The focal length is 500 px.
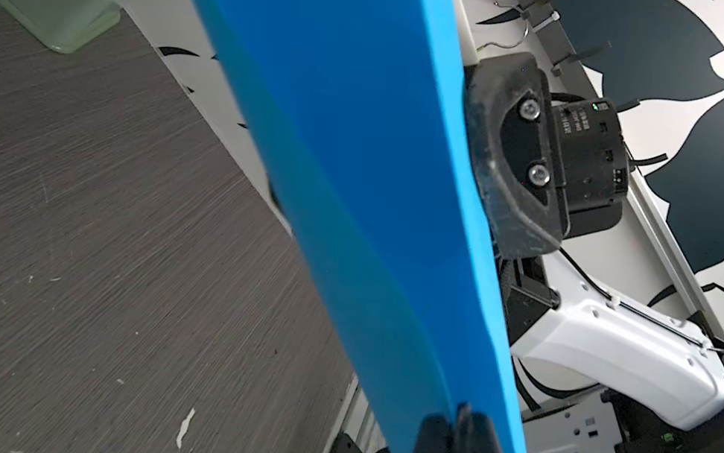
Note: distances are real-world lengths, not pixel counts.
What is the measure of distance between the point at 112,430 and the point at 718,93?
2.386 ft

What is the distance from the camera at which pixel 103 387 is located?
0.487 meters

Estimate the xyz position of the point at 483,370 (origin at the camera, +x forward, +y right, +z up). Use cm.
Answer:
(9.8, 2.5, -2.6)

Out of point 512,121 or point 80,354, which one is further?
point 80,354

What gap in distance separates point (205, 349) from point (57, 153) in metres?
0.233

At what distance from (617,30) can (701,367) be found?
1.331 ft

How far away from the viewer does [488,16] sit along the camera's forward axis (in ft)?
1.959

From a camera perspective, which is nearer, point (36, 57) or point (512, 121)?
point (512, 121)

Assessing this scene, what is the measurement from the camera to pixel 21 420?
434 mm

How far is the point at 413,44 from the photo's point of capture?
0.065 m

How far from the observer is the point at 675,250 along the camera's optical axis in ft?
2.094

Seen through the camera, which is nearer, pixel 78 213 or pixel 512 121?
pixel 512 121

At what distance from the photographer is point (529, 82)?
0.165m

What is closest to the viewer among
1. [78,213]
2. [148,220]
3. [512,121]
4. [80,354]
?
[512,121]

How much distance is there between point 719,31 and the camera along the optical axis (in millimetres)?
526

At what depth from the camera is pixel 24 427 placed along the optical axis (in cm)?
43.4

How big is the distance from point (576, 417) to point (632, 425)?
4.4cm

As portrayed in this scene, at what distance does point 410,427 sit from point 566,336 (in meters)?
0.213

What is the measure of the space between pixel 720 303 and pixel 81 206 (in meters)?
0.804

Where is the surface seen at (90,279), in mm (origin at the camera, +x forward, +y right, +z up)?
(514, -240, -41)

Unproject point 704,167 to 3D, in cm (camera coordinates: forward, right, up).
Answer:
(59.5, 45.9, 7.2)

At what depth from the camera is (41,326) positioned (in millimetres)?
467

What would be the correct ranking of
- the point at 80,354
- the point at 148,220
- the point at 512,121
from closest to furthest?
the point at 512,121
the point at 80,354
the point at 148,220
